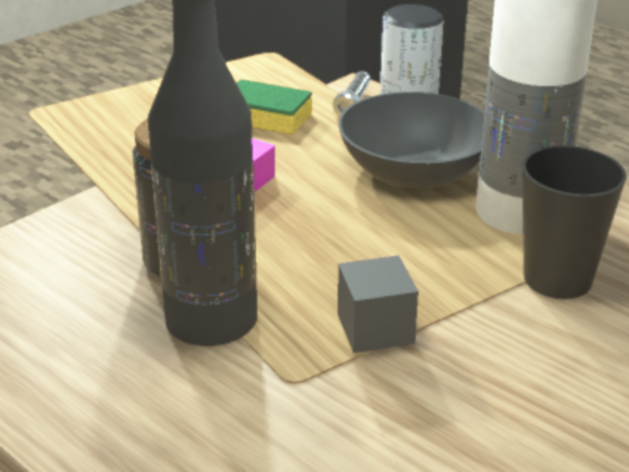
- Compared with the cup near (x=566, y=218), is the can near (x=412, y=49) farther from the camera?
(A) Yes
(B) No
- (A) Yes
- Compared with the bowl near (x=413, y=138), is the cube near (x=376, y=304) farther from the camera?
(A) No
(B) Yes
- (A) No
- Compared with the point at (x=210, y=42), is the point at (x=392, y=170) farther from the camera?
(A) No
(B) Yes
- (B) Yes
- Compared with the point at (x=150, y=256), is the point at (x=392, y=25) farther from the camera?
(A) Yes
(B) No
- (A) Yes
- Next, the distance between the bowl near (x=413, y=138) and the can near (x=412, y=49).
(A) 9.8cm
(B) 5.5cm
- (A) 9.8cm
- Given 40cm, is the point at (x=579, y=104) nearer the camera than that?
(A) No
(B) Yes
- (A) No
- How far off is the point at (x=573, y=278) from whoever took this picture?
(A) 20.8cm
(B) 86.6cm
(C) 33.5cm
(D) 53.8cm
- (B) 86.6cm
